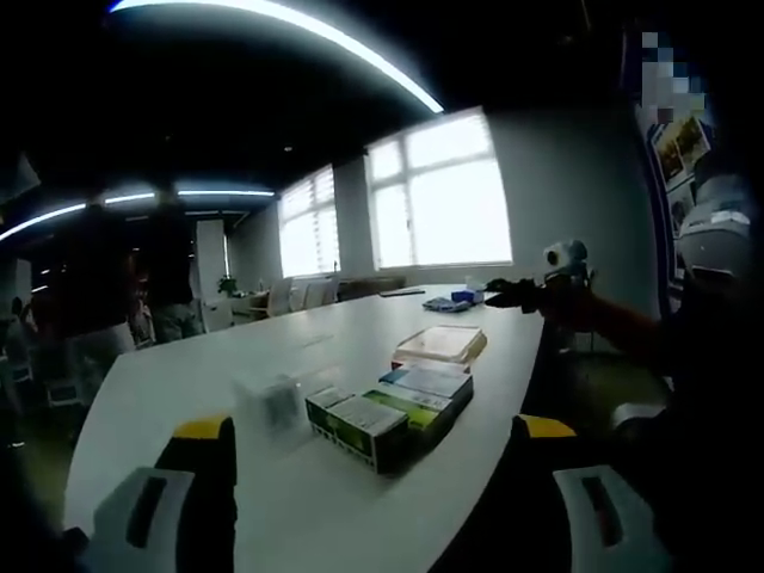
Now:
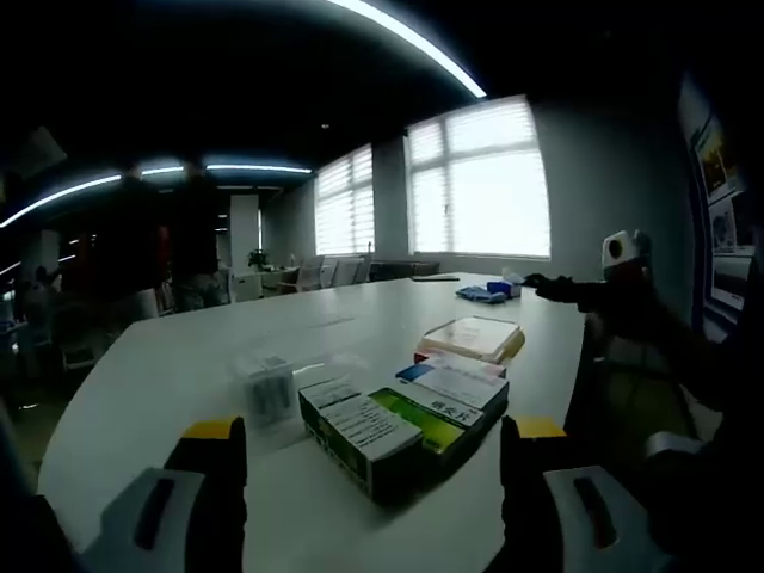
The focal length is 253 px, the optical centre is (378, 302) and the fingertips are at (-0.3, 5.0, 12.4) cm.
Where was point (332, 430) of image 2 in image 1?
[339, 421]
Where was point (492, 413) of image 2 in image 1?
[460, 400]
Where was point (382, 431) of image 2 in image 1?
[378, 417]
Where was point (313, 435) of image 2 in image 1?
[321, 432]
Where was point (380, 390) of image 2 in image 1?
[369, 392]
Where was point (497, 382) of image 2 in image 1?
[462, 377]
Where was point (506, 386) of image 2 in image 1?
[470, 379]
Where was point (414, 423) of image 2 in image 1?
[401, 410]
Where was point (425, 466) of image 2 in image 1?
[413, 439]
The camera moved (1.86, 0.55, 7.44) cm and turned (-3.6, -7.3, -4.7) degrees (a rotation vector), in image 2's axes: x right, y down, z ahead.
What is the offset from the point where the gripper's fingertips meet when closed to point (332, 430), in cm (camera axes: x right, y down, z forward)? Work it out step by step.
Match in image 1: (339, 421)
Lens distortion: small
With the camera's turn undone = (339, 421) rotated by (3.6, 7.3, 4.7) degrees = (364, 399)
Parallax in x = 364 − 332 = 32 px
Pixels from centre = 364 − 378 = -14 px
Depth = (focal length × move right − pixels from centre × move ahead) ÷ parallax = (253 × 1.86 − (-14) × 7.44) ÷ 32 = (470.58 − (-104.16)) ÷ 32 = 574.74 ÷ 32 = 18.0 cm
Right of the camera ≈ -3.6 cm
Down from the camera ≈ 10.2 cm
Offset = (right, down, depth) − fingertips = (-3.6, 10.2, 18.0) − (-0.3, 5.0, 12.4) = (-3.3, 5.2, 5.6) cm
If I closed now, would that point be between the fingertips? no
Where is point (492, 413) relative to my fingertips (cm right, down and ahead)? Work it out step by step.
Match in image 1: (460, 400)
Lens distortion: too large to triangulate
Depth by eye ≈ 24.4 cm
Right of the camera ≈ 12.9 cm
Down from the camera ≈ 12.5 cm
Offset = (right, down, depth) − fingertips = (12.9, 12.5, 24.4) − (-0.3, 5.0, 12.4) = (13.2, 7.5, 12.0) cm
If I closed now, would that point be between the fingertips? no
